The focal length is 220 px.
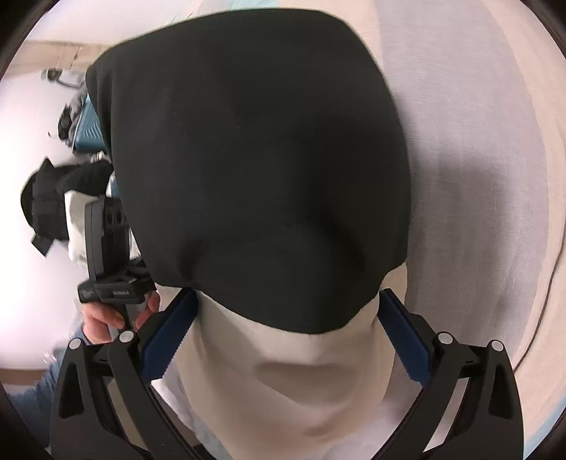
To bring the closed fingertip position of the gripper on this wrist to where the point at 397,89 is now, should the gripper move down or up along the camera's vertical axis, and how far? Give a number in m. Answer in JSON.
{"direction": "up", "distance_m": 0.140}

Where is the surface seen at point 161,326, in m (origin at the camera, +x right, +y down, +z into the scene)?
(-0.054, 0.040, 0.075)

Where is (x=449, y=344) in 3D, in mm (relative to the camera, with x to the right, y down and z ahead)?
(60, 41, 56)

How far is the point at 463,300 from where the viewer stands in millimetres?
94

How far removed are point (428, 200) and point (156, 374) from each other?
0.162m

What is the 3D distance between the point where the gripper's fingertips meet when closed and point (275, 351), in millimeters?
42

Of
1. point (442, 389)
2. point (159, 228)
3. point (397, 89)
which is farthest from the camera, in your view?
point (397, 89)

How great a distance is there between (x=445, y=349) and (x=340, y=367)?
0.056 m

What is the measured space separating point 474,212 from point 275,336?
129mm

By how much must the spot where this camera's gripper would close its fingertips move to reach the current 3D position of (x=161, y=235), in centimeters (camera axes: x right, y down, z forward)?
(-6.0, -3.6, -4.1)

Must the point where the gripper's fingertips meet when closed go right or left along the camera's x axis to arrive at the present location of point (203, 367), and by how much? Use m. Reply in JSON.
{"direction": "left", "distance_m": 0.051}

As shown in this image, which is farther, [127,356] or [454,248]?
[454,248]

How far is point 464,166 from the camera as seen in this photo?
93 millimetres

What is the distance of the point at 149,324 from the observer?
0.074 meters

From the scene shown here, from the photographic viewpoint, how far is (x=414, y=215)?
11.4 centimetres

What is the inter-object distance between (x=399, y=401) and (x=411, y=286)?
3.93 inches

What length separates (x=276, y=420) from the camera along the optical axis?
0.303ft

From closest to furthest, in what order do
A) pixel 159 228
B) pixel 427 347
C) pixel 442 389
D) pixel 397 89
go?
pixel 442 389 → pixel 427 347 → pixel 159 228 → pixel 397 89

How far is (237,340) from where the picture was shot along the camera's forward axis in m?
0.098

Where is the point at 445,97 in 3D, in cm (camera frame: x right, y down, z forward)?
(10.5, -9.1, 9.5)

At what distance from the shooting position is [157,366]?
0.064 m

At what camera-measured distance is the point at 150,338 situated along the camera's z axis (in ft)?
0.219

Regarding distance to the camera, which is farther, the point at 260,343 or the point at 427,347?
the point at 260,343

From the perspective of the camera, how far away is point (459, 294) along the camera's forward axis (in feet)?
0.315

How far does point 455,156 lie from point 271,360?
154mm
